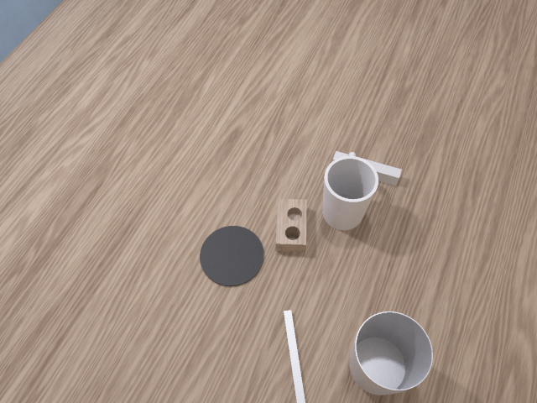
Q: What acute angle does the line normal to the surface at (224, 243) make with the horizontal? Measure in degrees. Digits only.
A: 90
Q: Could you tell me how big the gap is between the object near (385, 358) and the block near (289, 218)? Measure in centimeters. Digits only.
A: 14
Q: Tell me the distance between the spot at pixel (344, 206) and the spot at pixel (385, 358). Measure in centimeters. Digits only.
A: 21
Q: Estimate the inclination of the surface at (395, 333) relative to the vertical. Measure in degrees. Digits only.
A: 5
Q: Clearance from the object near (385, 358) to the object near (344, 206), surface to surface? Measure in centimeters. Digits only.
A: 15
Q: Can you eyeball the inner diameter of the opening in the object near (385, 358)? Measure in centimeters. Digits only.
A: 8
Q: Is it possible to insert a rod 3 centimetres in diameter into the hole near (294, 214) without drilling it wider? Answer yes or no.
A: No.
